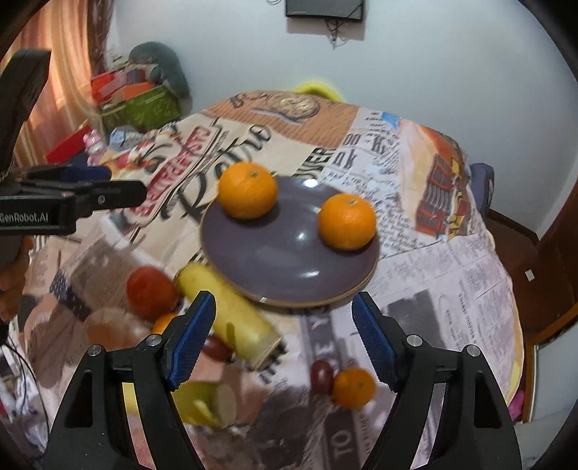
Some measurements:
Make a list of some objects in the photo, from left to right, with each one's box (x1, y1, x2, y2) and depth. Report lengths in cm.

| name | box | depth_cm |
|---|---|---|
| green box | [101, 86, 181, 134] | 110.5 |
| red tomato | [126, 266, 179, 321] | 16.0 |
| small orange fruit | [151, 312, 177, 334] | 15.0 |
| dark gray plate | [201, 177, 379, 308] | 22.6 |
| dark red date fruit | [202, 334, 233, 363] | 15.7 |
| small orange fruit | [217, 162, 278, 220] | 22.3 |
| dark red date fruit | [310, 360, 334, 395] | 14.6 |
| small orange fruit | [318, 193, 376, 251] | 21.1 |
| small orange fruit | [332, 368, 376, 410] | 12.8 |

